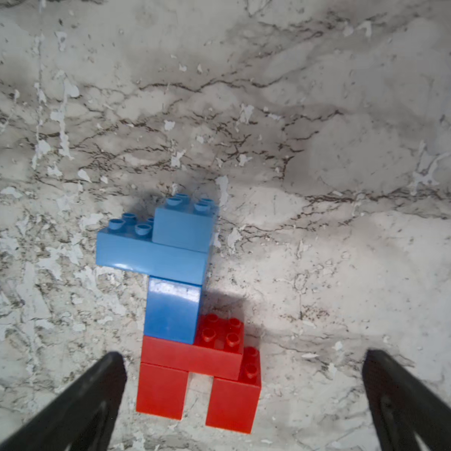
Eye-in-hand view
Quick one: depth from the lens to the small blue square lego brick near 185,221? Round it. Approx. 14 cm
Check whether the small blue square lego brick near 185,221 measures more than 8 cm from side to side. No
